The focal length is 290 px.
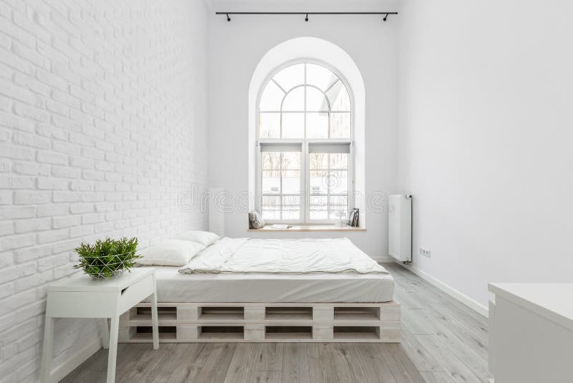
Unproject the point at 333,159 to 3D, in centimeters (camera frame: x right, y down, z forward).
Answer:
(77, -52, 480)

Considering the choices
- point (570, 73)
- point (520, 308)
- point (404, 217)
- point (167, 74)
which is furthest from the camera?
point (404, 217)

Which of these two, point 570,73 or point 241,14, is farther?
point 241,14

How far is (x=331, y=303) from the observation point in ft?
6.52

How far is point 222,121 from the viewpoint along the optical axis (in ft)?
14.1

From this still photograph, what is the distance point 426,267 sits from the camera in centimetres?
341

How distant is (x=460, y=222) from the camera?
107 inches

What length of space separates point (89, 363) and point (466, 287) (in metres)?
2.93

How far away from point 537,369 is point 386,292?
1.33 meters

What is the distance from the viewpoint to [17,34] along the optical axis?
4.30 ft

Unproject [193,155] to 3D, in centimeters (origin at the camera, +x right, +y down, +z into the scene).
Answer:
(-116, -44, 366)

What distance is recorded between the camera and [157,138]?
270 centimetres

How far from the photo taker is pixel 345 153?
4.75 meters

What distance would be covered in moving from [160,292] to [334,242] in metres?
1.86

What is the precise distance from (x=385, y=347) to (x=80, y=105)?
2392mm

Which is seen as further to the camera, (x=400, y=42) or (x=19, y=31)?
(x=400, y=42)

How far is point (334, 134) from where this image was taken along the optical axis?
4.82m

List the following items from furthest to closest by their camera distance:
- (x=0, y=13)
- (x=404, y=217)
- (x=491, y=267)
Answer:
(x=404, y=217), (x=491, y=267), (x=0, y=13)

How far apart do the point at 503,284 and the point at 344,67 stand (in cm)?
439

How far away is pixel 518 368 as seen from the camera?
0.75 m

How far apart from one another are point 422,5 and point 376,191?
2382 mm

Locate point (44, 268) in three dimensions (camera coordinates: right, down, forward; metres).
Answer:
(-1.20, 0.38, 1.45)

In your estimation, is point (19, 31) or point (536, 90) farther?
point (536, 90)
